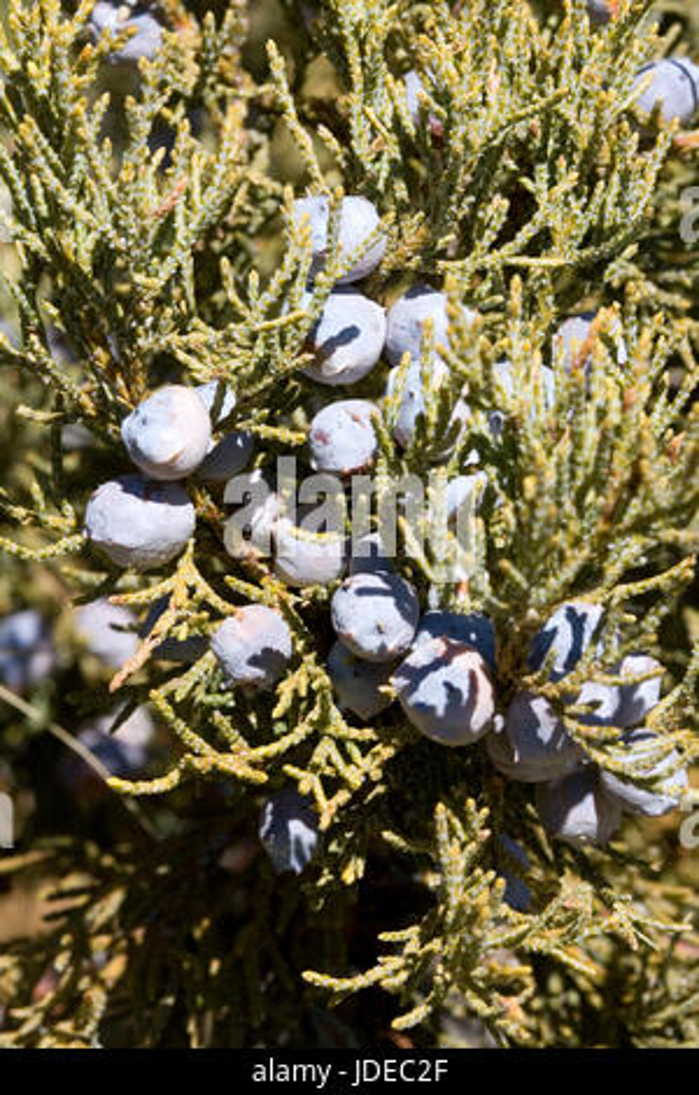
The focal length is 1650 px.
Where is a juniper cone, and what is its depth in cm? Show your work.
Position in the image: (138, 520)
Edges: (85, 518), (194, 525)
Size in pixels = √((194 - 85)² + (525 - 518)²) = 109 px
True size ≈ 1.0 cm
Depth = focal length × true size / size in pixels = 1650 × 1.0 / 109 = 15.1 cm
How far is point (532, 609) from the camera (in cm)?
14.3
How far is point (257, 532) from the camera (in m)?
0.158
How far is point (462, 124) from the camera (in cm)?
15.3
